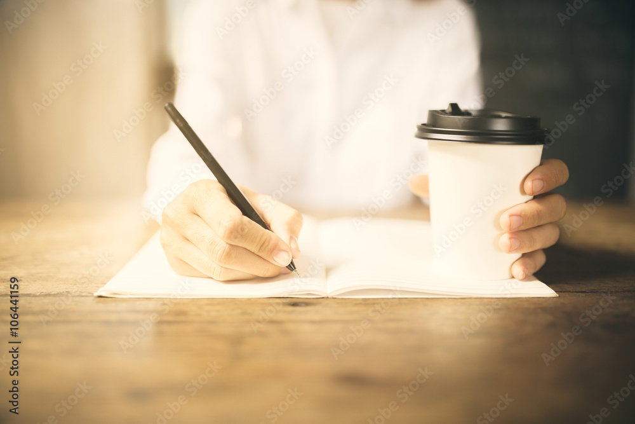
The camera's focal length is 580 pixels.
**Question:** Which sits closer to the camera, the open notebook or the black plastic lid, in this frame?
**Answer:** the black plastic lid

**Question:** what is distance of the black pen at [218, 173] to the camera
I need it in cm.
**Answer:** approx. 41.3 cm

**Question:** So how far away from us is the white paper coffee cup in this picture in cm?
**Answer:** approx. 38.1 cm

